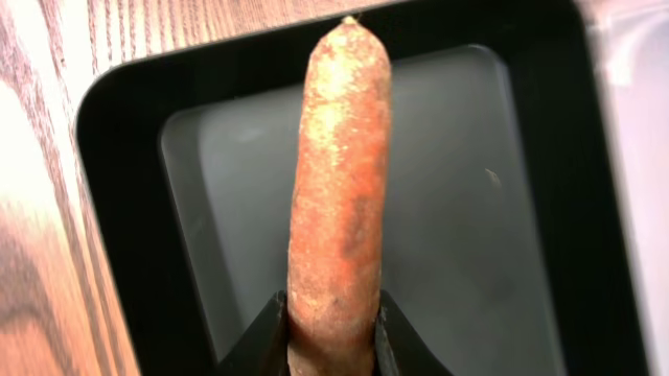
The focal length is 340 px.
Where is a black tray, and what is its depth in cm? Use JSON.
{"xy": [530, 32], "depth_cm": 14.8}
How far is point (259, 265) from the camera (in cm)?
16.6
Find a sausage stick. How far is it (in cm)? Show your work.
Location: (345, 123)
Endpoints: (293, 193), (384, 199)
Size in pixels = sqrt((384 - 293)^2 + (199 - 193)^2) = 91 px
Physical size: about 2.1 cm
Depth = focal length * physical size / size in pixels = 340 * 2.1 / 91 = 7.8 cm
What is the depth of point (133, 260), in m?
0.137
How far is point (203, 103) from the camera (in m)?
0.161
